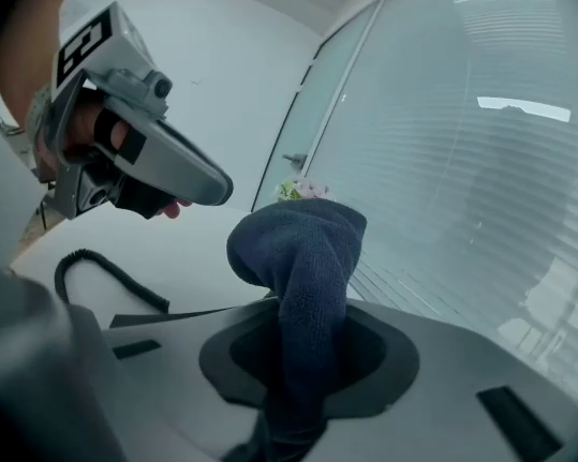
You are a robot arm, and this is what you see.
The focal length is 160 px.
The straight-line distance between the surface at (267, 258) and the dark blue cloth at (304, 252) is 22mm.
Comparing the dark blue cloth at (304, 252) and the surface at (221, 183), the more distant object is the surface at (221, 183).
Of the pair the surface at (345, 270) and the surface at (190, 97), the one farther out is the surface at (190, 97).
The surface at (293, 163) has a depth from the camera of 817mm.
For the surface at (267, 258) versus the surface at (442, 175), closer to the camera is the surface at (267, 258).
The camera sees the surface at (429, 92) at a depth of 213mm.
